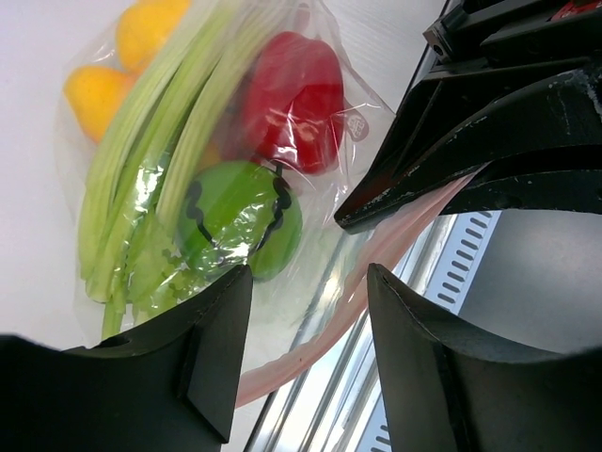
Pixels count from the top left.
Can you confirm the green ball seen at (235, 221) lies to the right of the end effector?
=> No.
What left-right shift would put the TCP in line with the red pepper seen at (296, 94) in inches?
=> Left by 0.3 in.
The green ball seen at (235, 221) — depth in inches?
=> 8.0 in.
